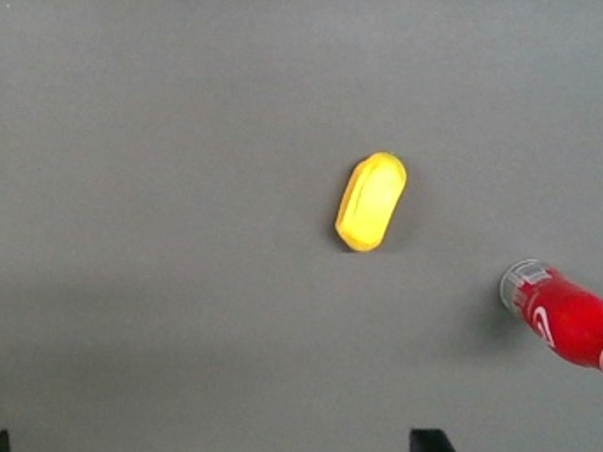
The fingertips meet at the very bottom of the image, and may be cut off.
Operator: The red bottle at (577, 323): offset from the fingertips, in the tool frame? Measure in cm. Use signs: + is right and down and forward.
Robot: [+23.8, +6.3, +30.4]
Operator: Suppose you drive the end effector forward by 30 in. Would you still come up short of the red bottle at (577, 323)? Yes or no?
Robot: no
